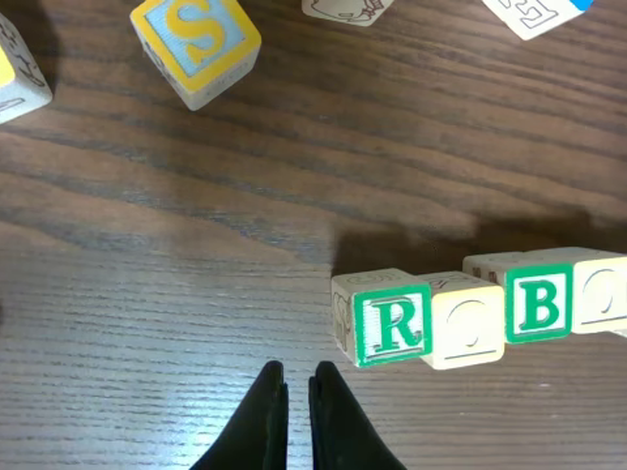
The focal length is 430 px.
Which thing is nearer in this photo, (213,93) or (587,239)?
(213,93)

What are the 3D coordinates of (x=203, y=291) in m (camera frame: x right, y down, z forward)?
(-0.044, 0.023, 0.167)

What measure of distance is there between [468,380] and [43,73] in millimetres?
216

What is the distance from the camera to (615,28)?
19.8 centimetres

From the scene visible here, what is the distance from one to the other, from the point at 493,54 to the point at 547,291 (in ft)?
0.337

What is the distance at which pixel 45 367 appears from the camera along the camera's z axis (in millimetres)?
156

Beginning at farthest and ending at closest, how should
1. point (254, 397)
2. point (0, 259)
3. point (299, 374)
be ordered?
point (299, 374) → point (0, 259) → point (254, 397)

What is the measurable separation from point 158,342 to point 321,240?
0.253 ft

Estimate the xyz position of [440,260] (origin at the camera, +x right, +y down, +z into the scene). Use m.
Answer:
(0.056, 0.011, 0.189)

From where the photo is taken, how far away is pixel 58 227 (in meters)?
0.153

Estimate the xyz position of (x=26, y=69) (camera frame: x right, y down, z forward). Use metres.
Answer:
(-0.092, -0.053, 0.132)

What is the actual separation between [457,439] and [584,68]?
18.1 centimetres

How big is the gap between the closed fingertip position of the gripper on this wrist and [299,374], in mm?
89

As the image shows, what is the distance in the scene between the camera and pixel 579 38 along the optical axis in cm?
19.4

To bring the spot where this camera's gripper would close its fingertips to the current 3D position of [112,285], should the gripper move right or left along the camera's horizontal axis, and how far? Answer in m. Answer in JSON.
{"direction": "left", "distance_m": 0.072}

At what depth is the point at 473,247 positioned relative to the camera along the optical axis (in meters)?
0.193

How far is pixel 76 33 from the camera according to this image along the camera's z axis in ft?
0.485

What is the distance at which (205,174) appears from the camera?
16.3cm

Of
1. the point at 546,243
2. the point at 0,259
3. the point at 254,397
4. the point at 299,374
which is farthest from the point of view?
the point at 546,243

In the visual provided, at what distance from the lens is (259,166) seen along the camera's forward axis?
0.549 ft

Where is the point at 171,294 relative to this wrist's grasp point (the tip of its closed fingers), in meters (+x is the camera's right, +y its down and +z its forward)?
(-0.051, -0.010, 0.070)

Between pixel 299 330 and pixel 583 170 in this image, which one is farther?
pixel 583 170

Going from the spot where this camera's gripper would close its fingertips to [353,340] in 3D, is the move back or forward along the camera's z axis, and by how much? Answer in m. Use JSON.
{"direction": "forward", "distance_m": 0.058}

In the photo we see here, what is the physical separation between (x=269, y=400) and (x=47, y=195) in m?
0.126

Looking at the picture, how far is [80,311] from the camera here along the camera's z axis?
0.157 m

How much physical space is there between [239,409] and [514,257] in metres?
0.149
